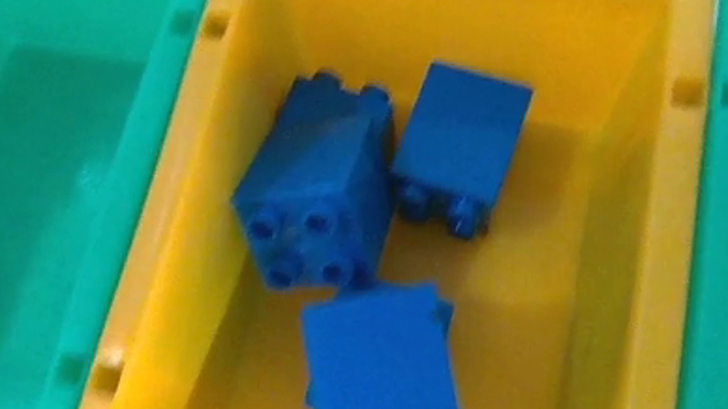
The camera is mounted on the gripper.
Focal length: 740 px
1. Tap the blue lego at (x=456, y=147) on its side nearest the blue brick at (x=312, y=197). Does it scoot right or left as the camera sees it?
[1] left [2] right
2
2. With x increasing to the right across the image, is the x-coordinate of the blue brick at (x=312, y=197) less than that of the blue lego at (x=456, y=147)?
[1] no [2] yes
2
